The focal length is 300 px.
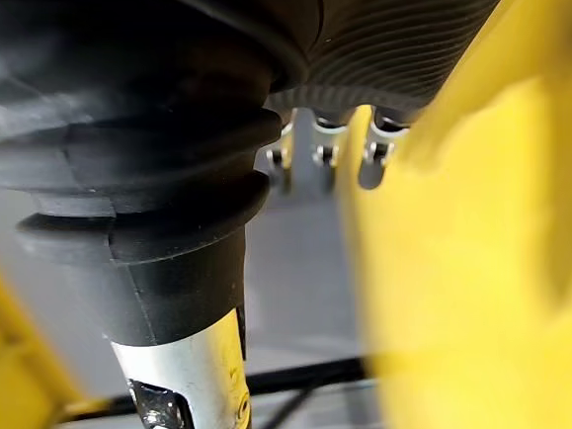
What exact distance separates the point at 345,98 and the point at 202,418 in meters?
0.111

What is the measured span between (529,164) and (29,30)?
5.77 inches

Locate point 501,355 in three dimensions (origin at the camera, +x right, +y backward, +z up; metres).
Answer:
(0.119, -0.162, -0.078)

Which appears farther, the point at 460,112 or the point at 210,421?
the point at 460,112

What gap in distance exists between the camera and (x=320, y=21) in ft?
0.215

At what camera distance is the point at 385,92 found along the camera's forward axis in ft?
0.318

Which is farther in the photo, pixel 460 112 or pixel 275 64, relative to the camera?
pixel 460 112

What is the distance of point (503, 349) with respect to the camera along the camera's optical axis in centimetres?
15.0

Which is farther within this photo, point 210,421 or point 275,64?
point 210,421

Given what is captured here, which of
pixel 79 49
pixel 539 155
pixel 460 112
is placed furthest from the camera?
pixel 460 112

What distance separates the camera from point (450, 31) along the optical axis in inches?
3.01

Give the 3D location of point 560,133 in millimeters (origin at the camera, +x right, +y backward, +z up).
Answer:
(90, -99, 26)

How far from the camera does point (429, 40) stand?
0.078 meters

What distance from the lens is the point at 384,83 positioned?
92mm

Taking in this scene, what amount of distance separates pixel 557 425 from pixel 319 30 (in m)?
0.168

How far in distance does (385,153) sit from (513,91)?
5.8 centimetres

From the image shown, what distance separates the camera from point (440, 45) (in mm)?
82

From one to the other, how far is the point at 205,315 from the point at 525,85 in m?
0.135

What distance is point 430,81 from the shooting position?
9.7 cm

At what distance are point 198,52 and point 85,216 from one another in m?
0.039

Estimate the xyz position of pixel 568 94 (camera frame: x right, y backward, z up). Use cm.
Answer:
(8.8, -9.4, 3.7)

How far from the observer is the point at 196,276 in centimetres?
7.2

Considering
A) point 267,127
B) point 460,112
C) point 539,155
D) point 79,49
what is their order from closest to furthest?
1. point 79,49
2. point 267,127
3. point 539,155
4. point 460,112
